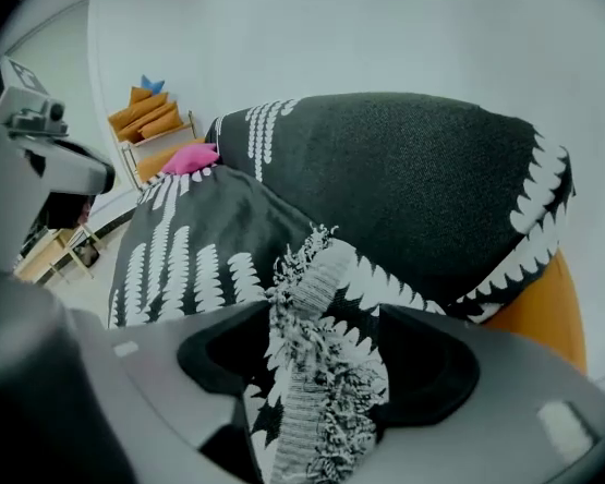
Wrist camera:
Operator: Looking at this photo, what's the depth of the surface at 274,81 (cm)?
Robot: 35.5 centimeters
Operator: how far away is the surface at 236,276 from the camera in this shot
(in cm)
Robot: 27.1 centimeters
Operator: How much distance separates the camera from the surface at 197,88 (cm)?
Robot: 103.4 centimeters
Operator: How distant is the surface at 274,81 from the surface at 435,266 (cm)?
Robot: 59.8 centimeters
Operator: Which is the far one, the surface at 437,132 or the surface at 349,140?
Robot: The surface at 349,140
